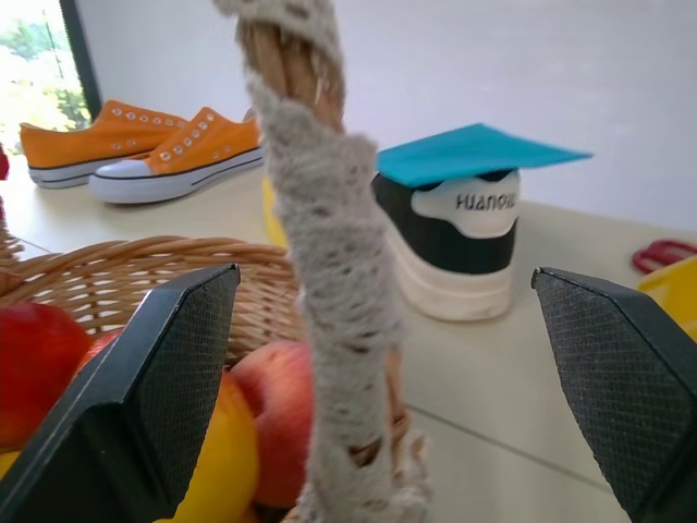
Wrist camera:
distance camera to the surface at (35,308) ... 185 mm.
the surface at (456,214) / the surface at (583,386) distance ... 221 mm.
the surface at (283,445) distance to camera ... 162 mm.
spatial distance the surface at (35,308) to the surface at (558,362) ... 203 mm.
nearer the camera, the surface at (558,362) or the surface at (44,260) ... The surface at (558,362).
camera range to the surface at (456,214) ... 292 mm.
depth to the surface at (305,134) ... 70 mm.
the surface at (583,386) range from camera ... 80 mm.
